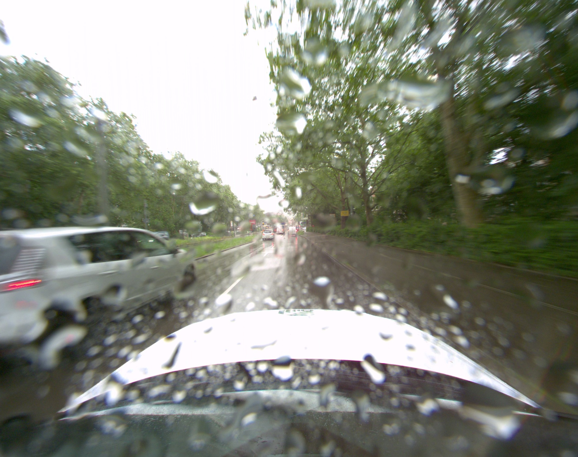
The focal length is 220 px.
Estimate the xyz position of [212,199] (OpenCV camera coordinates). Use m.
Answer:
(-23.43, -7.88, 63.16)

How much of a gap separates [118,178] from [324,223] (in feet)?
113

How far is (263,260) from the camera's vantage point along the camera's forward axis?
10152 mm

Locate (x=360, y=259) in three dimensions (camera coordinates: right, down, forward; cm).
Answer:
(289, 137, 925)

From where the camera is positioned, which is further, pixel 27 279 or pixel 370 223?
pixel 370 223

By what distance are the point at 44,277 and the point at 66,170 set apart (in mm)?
22146

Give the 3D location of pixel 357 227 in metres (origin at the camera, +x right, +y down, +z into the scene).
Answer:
(6.26, 0.08, 21.05)

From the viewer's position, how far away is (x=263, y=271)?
25.5 ft

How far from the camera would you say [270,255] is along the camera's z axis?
12666 millimetres

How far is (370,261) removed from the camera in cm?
872

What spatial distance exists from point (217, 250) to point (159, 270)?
11702 millimetres

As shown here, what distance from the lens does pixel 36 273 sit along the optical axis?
7.66ft

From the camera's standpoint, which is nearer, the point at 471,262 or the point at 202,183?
the point at 471,262

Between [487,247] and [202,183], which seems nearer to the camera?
[487,247]

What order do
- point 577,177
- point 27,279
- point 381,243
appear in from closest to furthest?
point 27,279, point 577,177, point 381,243

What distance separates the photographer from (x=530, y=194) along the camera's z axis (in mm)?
9387

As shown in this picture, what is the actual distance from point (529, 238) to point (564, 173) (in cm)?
467

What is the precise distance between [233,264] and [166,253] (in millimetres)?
5097

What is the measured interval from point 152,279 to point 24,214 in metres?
32.1

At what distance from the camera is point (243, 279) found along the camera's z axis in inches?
264

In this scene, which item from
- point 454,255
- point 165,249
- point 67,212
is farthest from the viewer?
point 67,212

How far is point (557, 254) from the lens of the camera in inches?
202

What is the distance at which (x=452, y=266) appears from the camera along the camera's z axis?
670 centimetres
